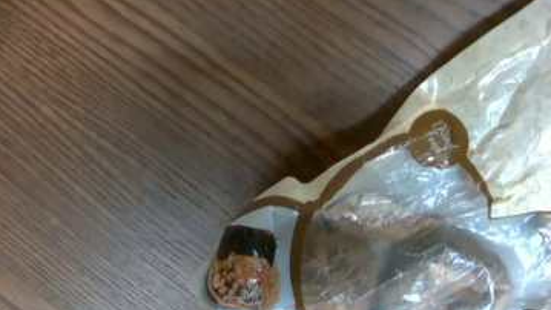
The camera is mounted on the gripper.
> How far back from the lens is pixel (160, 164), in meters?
0.235m
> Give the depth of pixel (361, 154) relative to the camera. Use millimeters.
205mm
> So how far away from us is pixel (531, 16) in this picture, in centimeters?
19.0cm
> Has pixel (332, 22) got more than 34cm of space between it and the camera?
no
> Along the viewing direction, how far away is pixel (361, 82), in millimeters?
217mm
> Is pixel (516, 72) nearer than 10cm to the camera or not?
no
